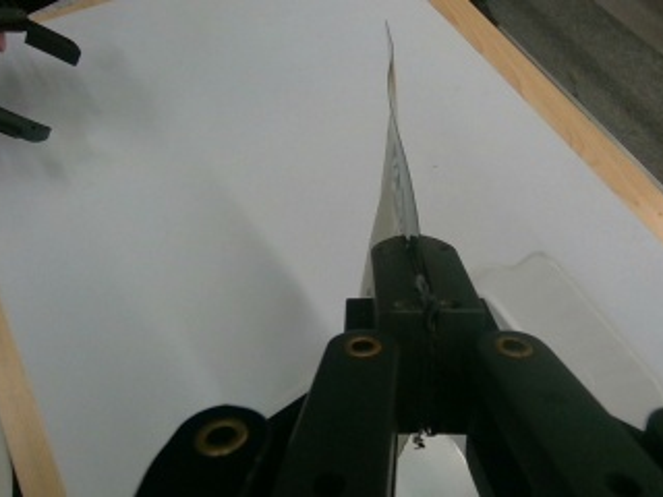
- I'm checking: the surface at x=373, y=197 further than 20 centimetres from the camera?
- Yes
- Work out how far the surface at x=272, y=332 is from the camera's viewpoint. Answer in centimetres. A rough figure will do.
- 36 centimetres
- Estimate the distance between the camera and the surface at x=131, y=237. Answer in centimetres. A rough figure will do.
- 39 centimetres
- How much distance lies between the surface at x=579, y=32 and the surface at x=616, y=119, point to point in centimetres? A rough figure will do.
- 33 centimetres
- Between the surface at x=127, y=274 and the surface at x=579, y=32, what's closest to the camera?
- The surface at x=127, y=274
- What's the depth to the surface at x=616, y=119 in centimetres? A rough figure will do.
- 119 centimetres
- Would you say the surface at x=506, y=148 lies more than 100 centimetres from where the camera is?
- No
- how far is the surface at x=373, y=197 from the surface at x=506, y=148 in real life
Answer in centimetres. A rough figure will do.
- 14 centimetres
